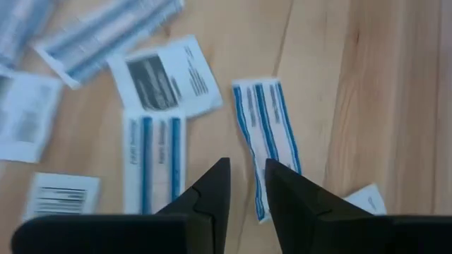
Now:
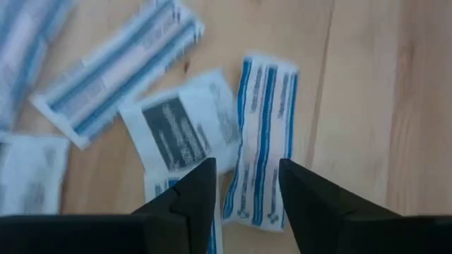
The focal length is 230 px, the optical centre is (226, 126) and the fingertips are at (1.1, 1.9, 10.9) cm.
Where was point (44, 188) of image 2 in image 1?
[38, 118]
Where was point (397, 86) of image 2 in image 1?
[343, 63]
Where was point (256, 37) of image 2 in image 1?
[228, 14]
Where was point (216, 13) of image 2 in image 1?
out of view
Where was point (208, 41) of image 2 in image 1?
[188, 14]
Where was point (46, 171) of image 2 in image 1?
[41, 104]
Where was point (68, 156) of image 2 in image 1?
[61, 94]
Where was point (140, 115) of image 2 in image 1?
[125, 67]
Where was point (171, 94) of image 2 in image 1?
[153, 52]
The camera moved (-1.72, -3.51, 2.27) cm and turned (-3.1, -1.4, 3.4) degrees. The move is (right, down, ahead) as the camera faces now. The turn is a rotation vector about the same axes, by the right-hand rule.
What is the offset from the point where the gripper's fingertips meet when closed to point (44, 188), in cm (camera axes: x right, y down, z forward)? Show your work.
Same point in image 1: (38, 118)
Lens distortion: small
Without the rotation = (38, 118) rotated by (3.1, 1.4, -3.4) degrees = (46, 117)
Shift in y = 117 - 188 = -71 px
Pixels from centre = 117 - 126 = -9 px
Depth = (focal length × move down - pixels from centre × move ahead) / shift = (230 × (-3.51) - (-9) × 2.27) / (-71) = (-807.3 - (-20.43)) / (-71) = -786.87 / (-71) = 11.1 cm
Right of the camera = (x - centre x) × depth / focal length = (44 - 226) × 11.1 / 230 = -8.8 cm
Down from the camera = (y - centre y) × depth / focal length = (188 - 126) × 11.1 / 230 = 3.0 cm
From the fingertips = (right, down, depth) - fingertips = (-8.8, 3.0, 11.1) - (1.1, 1.9, 10.9) = (-9.9, 1.1, 0.2) cm
If I closed now, would that point be between the fingertips? no
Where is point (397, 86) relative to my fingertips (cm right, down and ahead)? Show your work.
Same point in image 1: (343, 63)
Lens distortion: small
Without the rotation = (343, 63) rotated by (3.1, 1.4, -3.4) degrees = (348, 41)
Shift in x = 348 - 397 = -49 px
Pixels from centre = 348 - 226 = 122 px
Depth = (focal length × move right - pixels from centre × move ahead) / shift = (230 × (-1.72) - 122 × 2.27) / (-49) = (-395.6 - 276.94) / (-49) = -672.54 / (-49) = 13.7 cm
Right of the camera = (x - centre x) × depth / focal length = (397 - 226) × 13.7 / 230 = 10.2 cm
Down from the camera = (y - centre y) × depth / focal length = (86 - 126) × 13.7 / 230 = -2.4 cm
From the fingertips = (right, down, depth) - fingertips = (10.2, -2.4, 13.7) - (1.1, 1.9, 10.9) = (9.1, -4.3, 2.8) cm
If I closed now, would that point be between the fingertips? no
